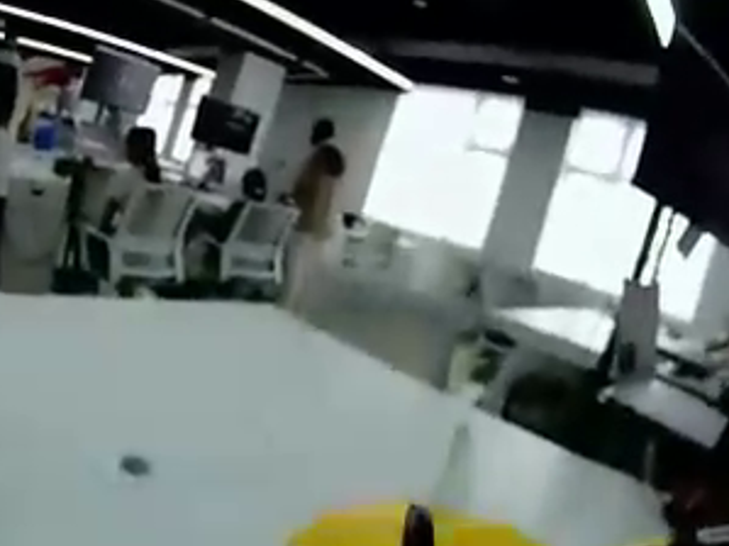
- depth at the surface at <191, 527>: 451 mm
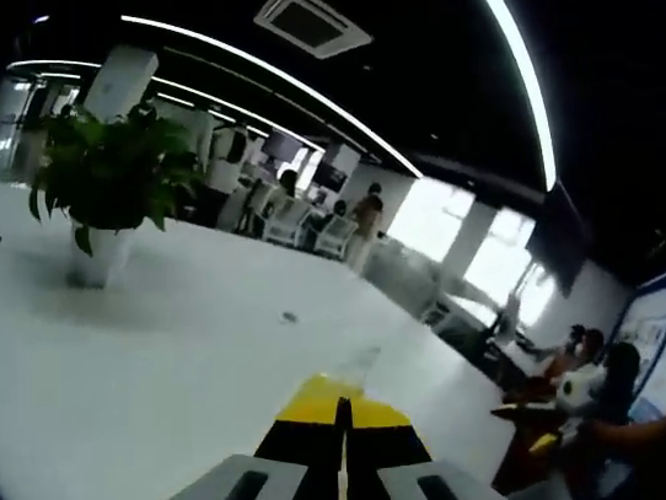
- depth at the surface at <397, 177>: 6021 mm
